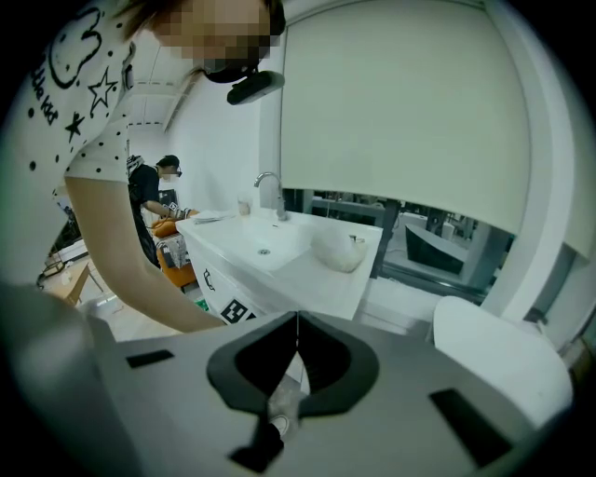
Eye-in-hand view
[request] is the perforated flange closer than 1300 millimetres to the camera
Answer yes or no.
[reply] not in view
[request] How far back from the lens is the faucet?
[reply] about 722 millimetres
